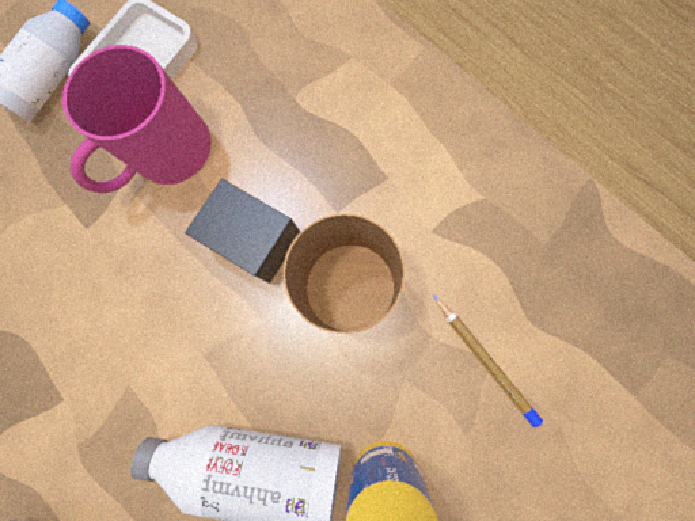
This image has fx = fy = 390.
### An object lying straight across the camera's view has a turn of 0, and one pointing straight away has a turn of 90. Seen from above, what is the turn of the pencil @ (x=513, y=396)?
approximately 53°

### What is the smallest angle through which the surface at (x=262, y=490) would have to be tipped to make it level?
approximately 6°

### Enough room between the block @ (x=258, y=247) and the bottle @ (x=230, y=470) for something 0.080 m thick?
yes

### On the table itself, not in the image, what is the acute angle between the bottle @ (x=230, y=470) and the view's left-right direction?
approximately 8°

